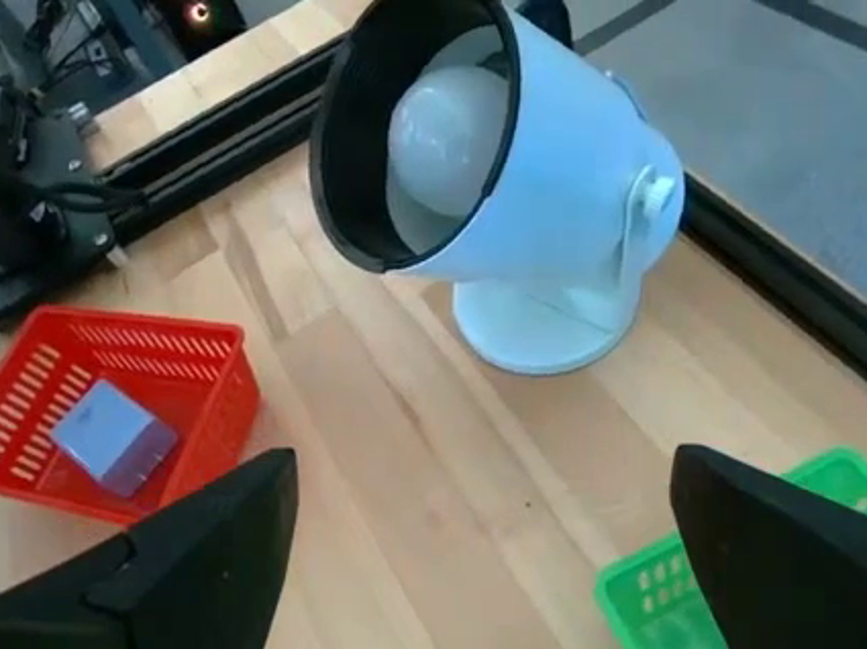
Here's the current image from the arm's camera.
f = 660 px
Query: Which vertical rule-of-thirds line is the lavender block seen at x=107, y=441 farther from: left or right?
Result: right
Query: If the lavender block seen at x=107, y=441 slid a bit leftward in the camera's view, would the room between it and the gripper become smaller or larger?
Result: larger
